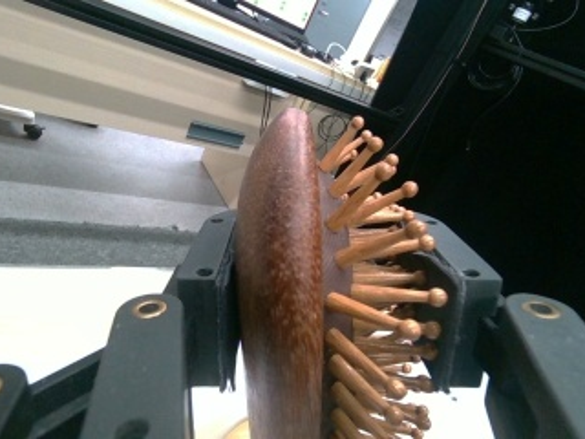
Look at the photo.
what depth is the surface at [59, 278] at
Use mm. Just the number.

327

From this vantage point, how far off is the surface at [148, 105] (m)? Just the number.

1.245

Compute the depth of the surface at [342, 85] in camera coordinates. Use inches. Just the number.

57.5

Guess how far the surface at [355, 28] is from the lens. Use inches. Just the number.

179.0

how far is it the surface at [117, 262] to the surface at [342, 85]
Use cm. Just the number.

99.4

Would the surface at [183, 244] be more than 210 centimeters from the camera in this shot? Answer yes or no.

No.

